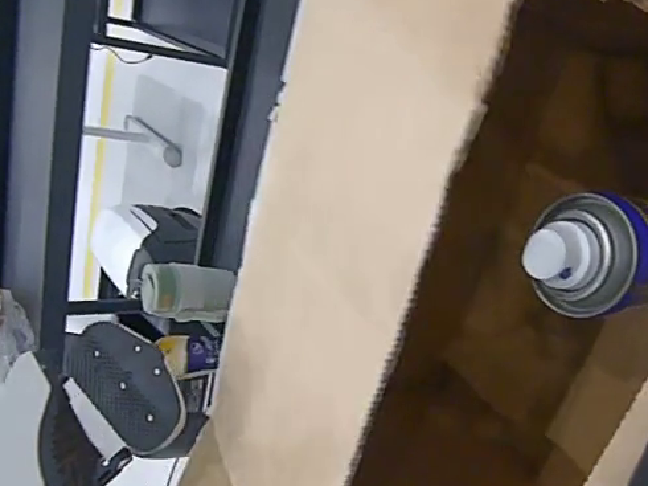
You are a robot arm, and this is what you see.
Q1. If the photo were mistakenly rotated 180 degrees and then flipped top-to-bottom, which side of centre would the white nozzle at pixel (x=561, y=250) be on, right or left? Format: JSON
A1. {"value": "left"}

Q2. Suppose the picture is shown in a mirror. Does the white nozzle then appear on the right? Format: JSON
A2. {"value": "no"}

